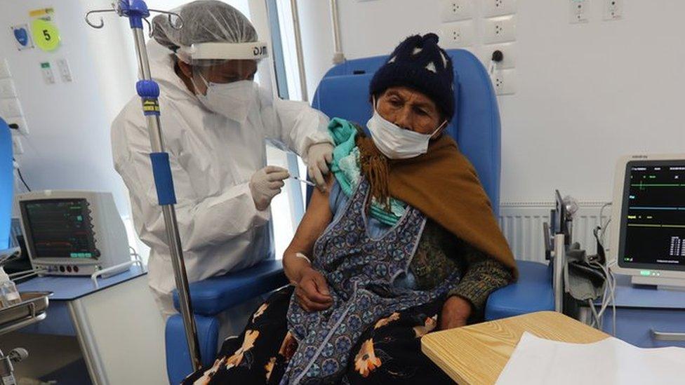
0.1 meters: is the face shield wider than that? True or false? True
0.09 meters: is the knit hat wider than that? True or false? True
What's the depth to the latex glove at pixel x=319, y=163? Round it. 1.3 meters
